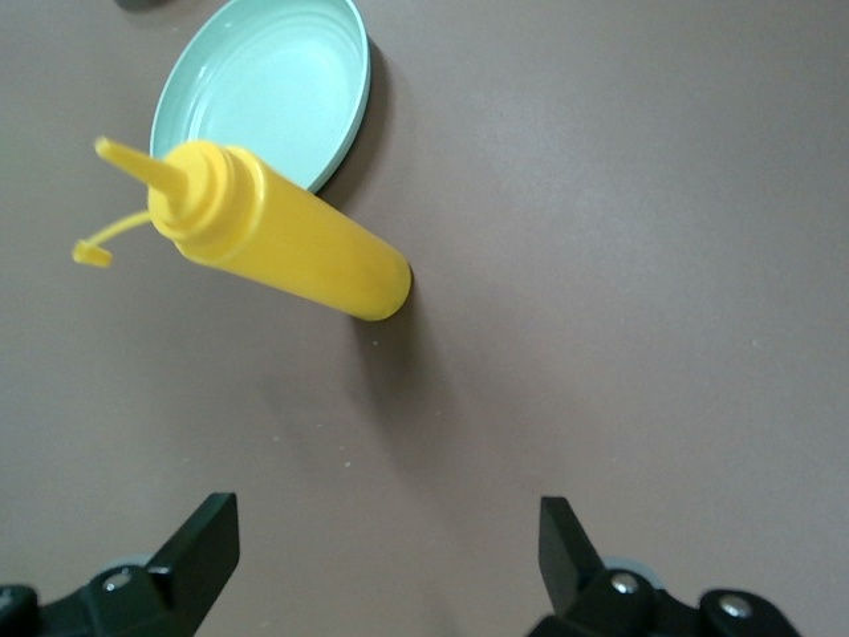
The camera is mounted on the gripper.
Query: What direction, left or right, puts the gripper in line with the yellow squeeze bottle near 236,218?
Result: Left.
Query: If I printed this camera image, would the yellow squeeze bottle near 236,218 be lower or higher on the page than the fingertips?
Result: Higher.
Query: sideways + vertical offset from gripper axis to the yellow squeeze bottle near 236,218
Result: Left by 5.7 centimetres, then up by 9.3 centimetres.
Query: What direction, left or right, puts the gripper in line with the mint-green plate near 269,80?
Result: Left.
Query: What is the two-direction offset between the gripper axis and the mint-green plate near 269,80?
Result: Left by 10.7 centimetres, then up by 21.5 centimetres.
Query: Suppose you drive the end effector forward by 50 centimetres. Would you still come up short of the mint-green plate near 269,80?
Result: Nope.
